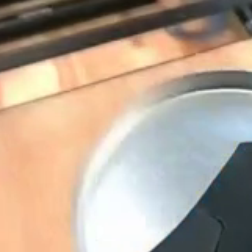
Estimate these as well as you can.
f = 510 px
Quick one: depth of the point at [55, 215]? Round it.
22 centimeters.
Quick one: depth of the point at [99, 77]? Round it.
46 centimeters.
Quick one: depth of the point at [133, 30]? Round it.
24 centimeters.
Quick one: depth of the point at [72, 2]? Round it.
51 centimeters.
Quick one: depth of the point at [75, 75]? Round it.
47 centimeters.
